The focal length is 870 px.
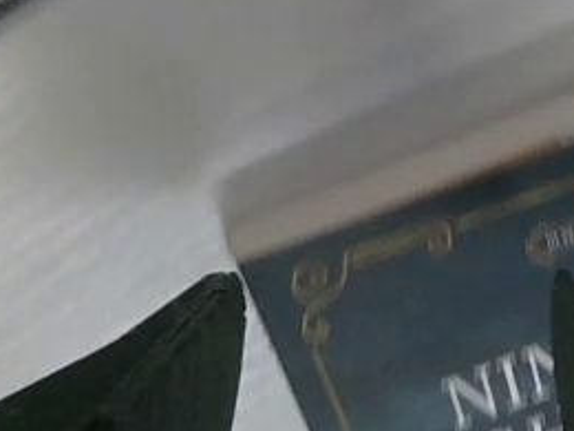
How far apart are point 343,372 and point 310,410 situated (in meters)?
0.011

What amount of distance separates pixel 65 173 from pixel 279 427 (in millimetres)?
75

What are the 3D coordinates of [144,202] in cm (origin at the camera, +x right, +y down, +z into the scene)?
(-2.7, -0.3, 17.1)

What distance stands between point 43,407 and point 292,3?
0.306 ft

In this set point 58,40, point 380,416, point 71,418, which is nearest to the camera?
point 71,418

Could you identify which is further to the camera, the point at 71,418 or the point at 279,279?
the point at 279,279

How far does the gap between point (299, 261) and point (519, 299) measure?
0.151 ft

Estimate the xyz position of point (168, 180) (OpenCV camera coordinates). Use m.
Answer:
(-0.022, -0.007, 0.170)

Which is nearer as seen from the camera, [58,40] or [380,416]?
[58,40]

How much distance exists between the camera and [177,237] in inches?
6.90

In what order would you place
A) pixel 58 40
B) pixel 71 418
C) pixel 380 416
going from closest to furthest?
1. pixel 71 418
2. pixel 58 40
3. pixel 380 416

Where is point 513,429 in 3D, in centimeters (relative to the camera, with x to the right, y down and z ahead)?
(5.0, 4.7, 18.7)

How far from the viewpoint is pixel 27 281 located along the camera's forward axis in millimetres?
174

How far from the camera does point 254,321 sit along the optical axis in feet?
0.606

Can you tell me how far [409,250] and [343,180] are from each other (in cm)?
2.2

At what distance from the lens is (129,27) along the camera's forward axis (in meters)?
0.157

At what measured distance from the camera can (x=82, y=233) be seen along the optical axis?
0.563 ft

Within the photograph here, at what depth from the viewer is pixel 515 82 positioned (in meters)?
0.174

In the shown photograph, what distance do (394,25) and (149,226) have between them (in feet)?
0.203

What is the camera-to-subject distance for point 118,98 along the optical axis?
16.2 cm

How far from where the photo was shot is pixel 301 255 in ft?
0.540

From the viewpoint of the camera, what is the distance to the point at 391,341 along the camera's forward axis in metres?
0.173

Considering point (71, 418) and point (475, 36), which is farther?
point (475, 36)
